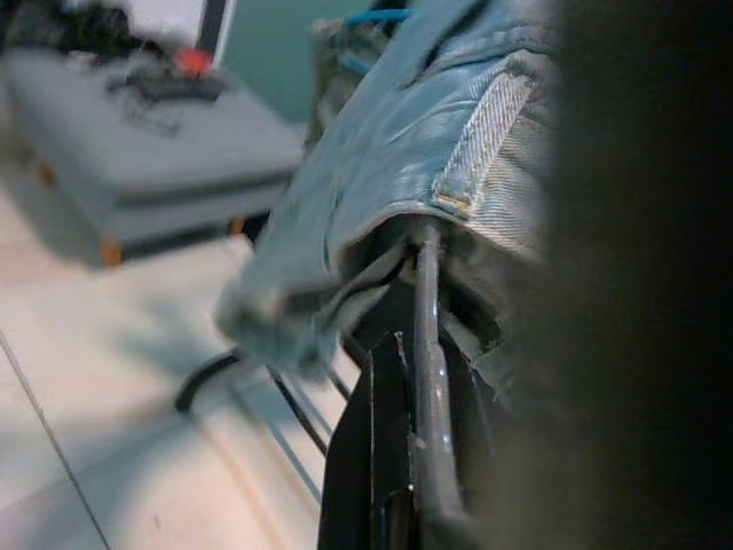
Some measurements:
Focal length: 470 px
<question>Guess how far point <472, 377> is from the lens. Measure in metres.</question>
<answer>about 0.086 m</answer>
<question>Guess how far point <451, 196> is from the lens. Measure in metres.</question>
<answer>about 0.110 m</answer>
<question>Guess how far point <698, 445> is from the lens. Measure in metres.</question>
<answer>about 0.129 m</answer>
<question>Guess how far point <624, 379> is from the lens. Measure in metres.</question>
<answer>about 0.100 m</answer>
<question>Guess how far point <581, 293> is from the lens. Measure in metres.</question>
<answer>about 0.107 m</answer>
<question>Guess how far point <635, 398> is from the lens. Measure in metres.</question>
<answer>about 0.102 m</answer>
